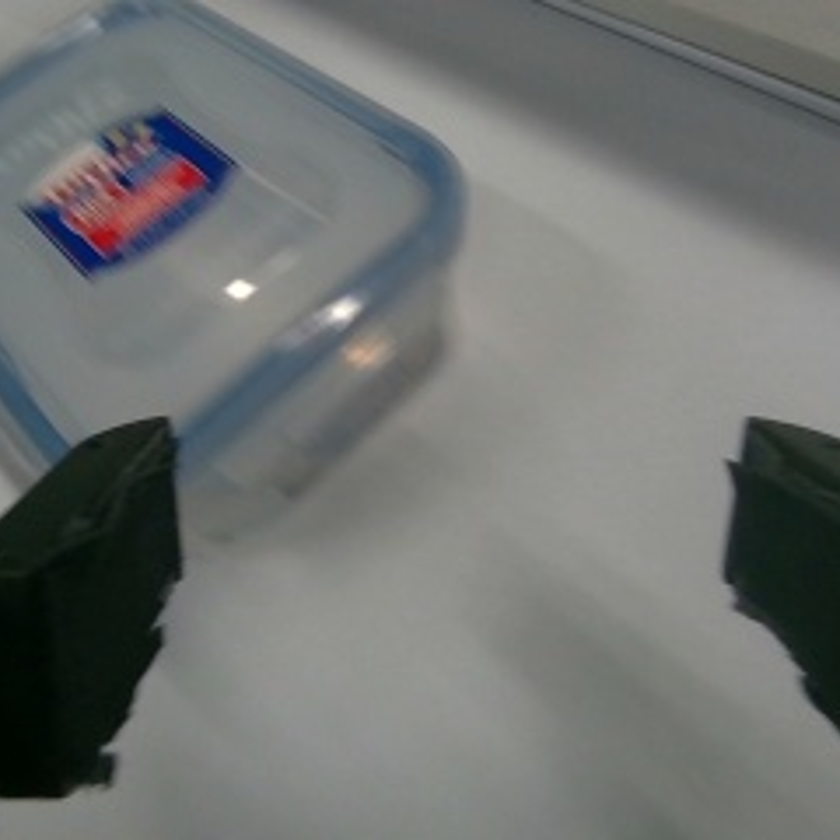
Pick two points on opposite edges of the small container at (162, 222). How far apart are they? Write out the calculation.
True size: about 12.1 cm
Edge pixels: (41, 48), (342, 452)
Size in pixels = sqrt((342 - 41)^2 + (452 - 48)^2) = 504 px
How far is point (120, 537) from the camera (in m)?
0.075
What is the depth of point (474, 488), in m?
0.164
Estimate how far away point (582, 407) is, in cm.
16.8
